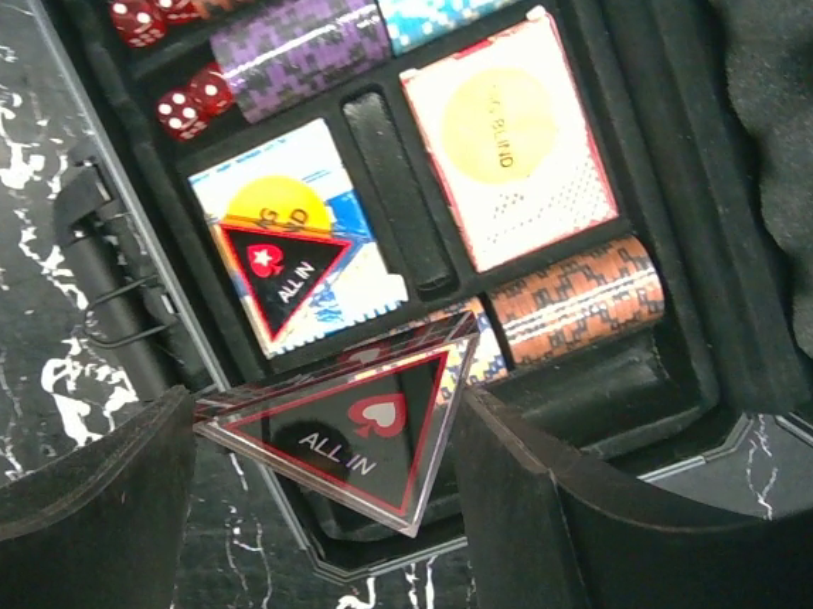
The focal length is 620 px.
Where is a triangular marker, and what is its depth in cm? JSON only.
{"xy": [286, 261], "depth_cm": 27.3}
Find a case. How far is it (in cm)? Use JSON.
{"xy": [645, 397], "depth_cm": 30.0}
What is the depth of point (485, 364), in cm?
27.0
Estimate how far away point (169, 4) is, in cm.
26.2
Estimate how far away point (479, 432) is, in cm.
12.0
